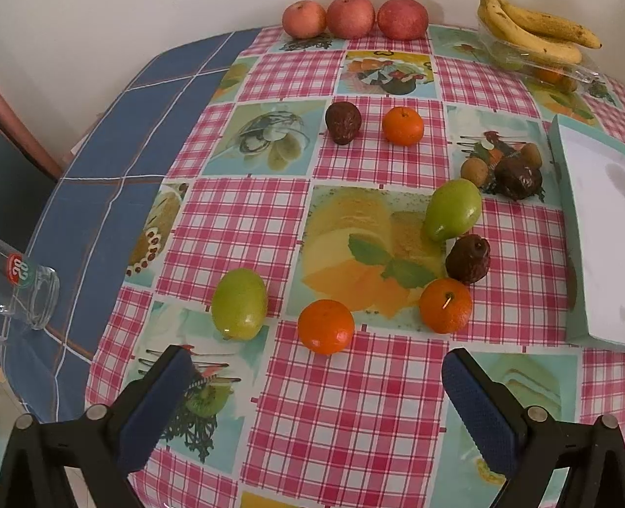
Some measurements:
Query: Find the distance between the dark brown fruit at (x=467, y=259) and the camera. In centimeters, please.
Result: 16.5
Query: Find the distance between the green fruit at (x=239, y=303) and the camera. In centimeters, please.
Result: 18.9
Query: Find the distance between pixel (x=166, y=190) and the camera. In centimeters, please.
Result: 29.2
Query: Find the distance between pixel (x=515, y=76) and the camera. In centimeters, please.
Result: 29.0
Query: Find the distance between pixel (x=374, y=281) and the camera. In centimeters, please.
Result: 21.3
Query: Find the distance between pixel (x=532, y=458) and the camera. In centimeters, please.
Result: 4.4
